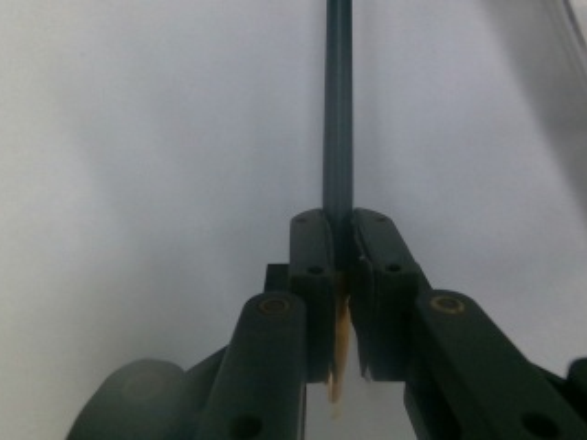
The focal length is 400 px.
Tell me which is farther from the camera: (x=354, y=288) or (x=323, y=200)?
(x=323, y=200)

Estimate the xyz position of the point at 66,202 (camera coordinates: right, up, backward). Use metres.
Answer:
(-0.070, 0.005, -0.124)

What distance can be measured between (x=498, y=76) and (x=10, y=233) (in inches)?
6.10

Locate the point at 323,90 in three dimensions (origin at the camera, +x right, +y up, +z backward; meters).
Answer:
(0.009, 0.038, -0.116)

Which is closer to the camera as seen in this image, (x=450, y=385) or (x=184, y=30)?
(x=450, y=385)

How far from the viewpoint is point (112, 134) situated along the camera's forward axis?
0.397 feet

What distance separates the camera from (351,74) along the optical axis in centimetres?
11.1

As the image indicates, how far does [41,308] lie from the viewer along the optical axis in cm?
12.7

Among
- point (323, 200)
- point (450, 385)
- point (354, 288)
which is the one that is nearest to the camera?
point (450, 385)

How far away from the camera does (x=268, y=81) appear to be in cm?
11.7

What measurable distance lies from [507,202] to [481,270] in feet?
0.070

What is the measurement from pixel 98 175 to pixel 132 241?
0.023 m

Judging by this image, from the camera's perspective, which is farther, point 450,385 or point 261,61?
point 261,61

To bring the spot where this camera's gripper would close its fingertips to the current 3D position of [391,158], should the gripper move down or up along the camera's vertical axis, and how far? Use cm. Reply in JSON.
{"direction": "up", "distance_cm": 2.4}

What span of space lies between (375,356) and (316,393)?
0.182 ft

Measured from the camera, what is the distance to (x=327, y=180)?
0.101 m

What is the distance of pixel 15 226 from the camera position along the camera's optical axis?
126mm

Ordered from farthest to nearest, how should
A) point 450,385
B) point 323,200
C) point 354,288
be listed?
1. point 323,200
2. point 354,288
3. point 450,385

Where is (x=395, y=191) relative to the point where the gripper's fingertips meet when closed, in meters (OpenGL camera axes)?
(0.018, 0.015, -0.005)

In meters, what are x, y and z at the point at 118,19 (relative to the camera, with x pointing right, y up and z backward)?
(-0.052, 0.059, -0.118)

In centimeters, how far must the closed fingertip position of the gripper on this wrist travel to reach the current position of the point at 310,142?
3.0

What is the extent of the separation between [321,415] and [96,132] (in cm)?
11.1

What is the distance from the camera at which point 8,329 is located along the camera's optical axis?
128mm

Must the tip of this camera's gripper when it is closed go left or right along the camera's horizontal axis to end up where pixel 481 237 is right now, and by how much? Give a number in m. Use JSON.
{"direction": "right", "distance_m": 0.044}

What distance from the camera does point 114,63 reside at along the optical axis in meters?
0.119

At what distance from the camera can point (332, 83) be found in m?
0.104

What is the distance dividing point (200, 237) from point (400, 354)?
0.071 meters
